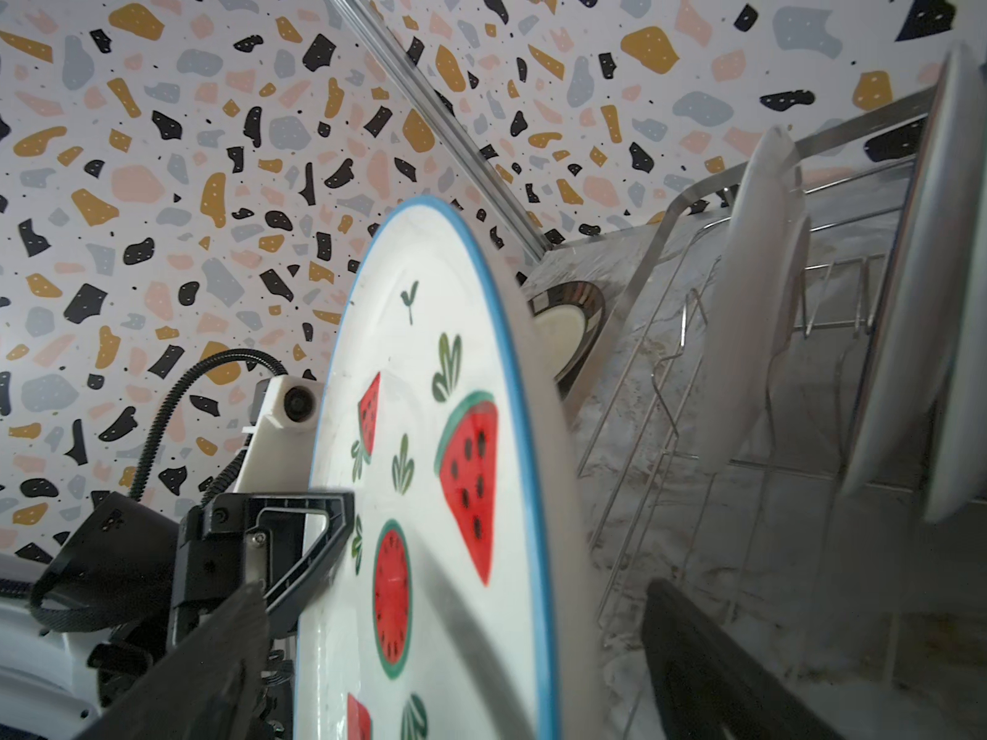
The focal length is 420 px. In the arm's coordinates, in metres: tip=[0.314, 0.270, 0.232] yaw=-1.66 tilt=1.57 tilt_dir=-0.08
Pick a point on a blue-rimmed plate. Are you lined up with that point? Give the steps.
Blue-rimmed plate: pixel (450, 628)
Spot straight below the gripper: (454, 606)
Error right in the image ~ -0.006 m
Error up in the image ~ 0.000 m
Image right, in the arm's axes = (cos(yaw), sin(yaw)) = (cos(-1.66), sin(-1.66)) = (-0.089, -0.996)
Image up, in the arm's axes = (-sin(yaw), cos(yaw)) = (0.996, -0.089)
Move = error right * image right + error up * image up = -0.006 * (-0.089, -0.996) + 0.000 * (0.996, -0.089) = (0.001, 0.006) m
Goal = tip + move = (0.314, 0.270) + (0.001, 0.006) = (0.315, 0.276) m
Distance to move = sqrt(0.001**2 + 0.006**2) = 0.006 m
Lined up (within 0.02 m)? 0.006 < 0.02, so yes
